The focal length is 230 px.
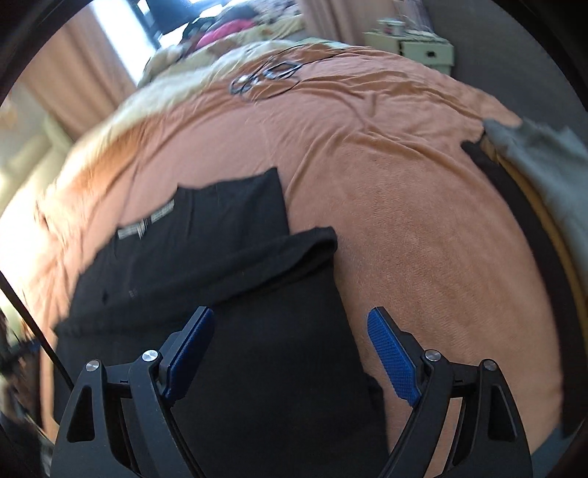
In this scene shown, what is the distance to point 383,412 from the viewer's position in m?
0.168

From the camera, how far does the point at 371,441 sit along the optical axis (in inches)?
5.95

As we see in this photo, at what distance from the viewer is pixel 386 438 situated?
15.1cm

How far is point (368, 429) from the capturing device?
15.9cm

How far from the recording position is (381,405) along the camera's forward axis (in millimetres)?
174

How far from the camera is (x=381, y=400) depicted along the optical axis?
0.176m

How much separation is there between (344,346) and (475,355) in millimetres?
147

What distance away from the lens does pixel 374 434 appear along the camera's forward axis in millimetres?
154

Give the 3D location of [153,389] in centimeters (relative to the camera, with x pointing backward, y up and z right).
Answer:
(-5.5, -4.5, -4.5)

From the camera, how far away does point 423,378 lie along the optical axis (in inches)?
2.53

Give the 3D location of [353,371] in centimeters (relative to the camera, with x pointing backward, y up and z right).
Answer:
(-19.6, -11.7, 5.8)

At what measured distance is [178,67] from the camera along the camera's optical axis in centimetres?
96.0

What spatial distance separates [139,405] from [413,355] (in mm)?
96

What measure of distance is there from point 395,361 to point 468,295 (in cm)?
19.4

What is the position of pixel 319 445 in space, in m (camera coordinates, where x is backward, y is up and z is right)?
(-0.161, -0.184, 0.025)
